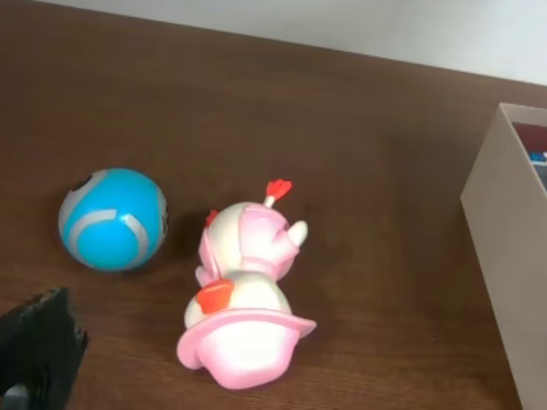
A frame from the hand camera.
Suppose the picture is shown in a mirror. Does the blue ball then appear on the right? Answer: yes
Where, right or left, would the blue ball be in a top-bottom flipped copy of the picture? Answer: left
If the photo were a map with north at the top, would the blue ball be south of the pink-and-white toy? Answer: no
